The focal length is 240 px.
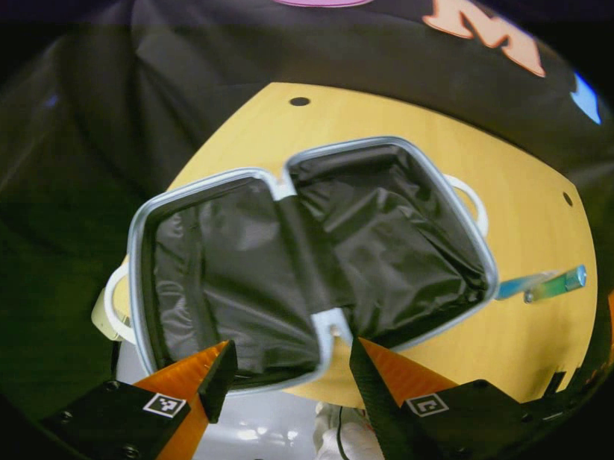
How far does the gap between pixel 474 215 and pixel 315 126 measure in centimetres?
38.5

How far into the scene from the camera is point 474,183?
0.41 m

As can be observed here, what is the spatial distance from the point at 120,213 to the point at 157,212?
0.55 m

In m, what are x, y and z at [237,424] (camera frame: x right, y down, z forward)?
(-0.278, 0.916, 0.643)

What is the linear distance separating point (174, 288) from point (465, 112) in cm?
79.1

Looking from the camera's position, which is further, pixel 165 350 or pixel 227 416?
pixel 227 416

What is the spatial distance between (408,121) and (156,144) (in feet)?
2.70

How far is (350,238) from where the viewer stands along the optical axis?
0.33 m

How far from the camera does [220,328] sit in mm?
247

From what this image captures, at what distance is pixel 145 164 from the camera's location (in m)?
0.71

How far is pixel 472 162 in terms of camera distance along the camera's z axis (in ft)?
1.42

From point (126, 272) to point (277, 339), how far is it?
0.842 ft

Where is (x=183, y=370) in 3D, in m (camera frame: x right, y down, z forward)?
(-0.059, 0.076, 0.084)

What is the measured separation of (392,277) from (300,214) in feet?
0.52

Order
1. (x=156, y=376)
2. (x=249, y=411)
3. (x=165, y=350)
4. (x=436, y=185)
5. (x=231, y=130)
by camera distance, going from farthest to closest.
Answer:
(x=249, y=411) → (x=231, y=130) → (x=436, y=185) → (x=165, y=350) → (x=156, y=376)

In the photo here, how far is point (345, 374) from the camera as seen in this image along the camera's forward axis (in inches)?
9.70

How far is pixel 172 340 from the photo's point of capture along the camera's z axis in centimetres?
23.7

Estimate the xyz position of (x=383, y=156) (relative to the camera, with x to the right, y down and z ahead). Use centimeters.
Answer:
(13.1, -14.4, 37.6)

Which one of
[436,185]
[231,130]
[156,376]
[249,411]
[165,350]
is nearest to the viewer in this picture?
[156,376]

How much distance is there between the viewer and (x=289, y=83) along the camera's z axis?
0.61 meters

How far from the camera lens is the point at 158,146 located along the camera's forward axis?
0.71 m

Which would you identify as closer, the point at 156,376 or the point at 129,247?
the point at 156,376
